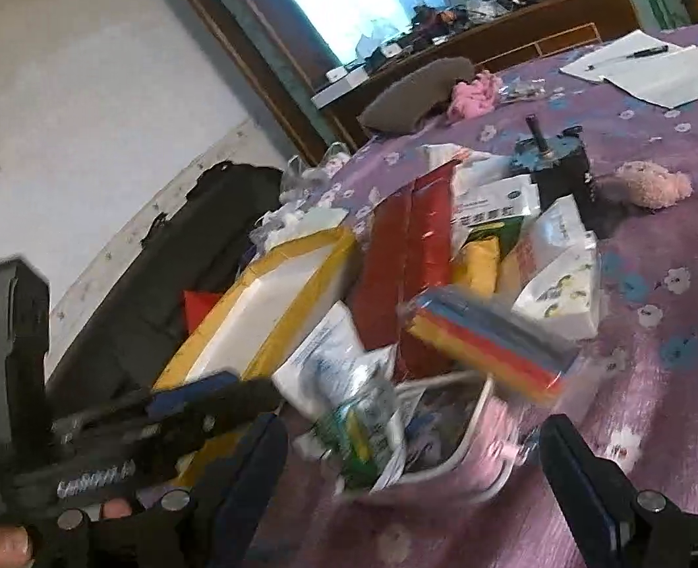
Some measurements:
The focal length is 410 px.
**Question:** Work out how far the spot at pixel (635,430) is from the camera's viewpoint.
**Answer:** around 0.137 m

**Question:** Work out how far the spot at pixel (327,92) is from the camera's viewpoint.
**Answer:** around 1.488 m

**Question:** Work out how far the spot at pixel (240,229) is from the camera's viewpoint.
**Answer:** around 1.479 m

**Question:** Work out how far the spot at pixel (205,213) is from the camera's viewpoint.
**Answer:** around 1.459 m

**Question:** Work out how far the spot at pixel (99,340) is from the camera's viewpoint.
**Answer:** around 1.151 m

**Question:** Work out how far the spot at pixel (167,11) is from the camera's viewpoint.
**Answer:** around 1.514 m

